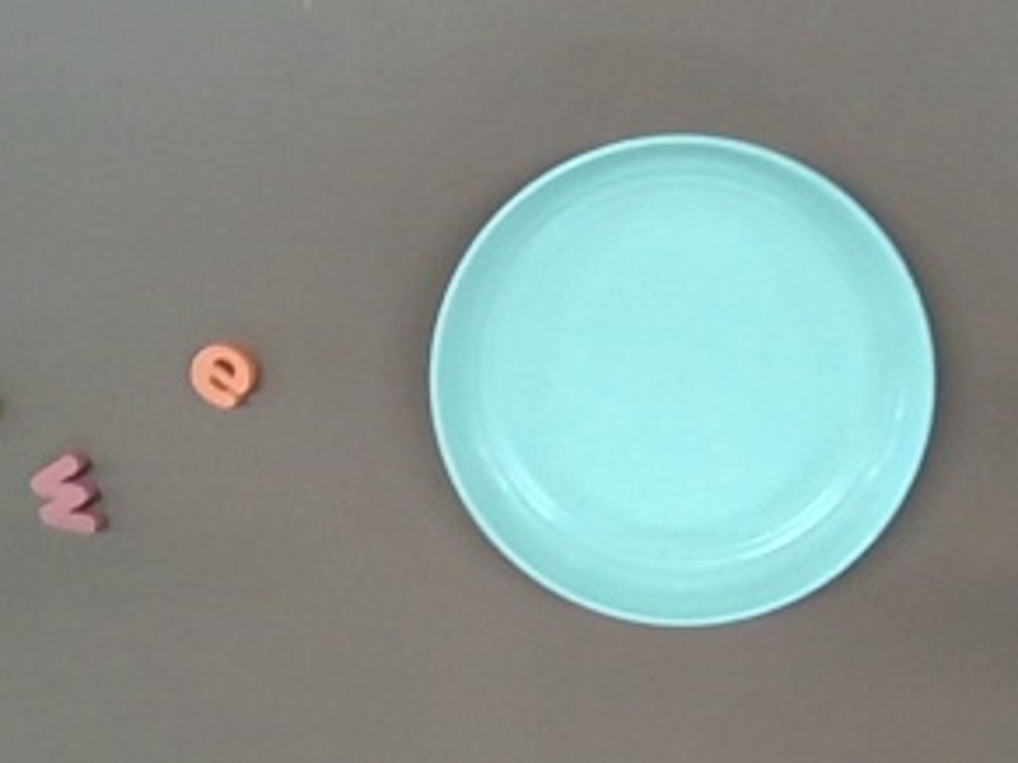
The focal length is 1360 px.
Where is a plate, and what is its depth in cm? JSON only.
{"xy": [683, 358], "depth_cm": 55.1}
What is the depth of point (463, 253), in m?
0.552
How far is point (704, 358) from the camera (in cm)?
55.1
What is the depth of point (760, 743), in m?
0.599
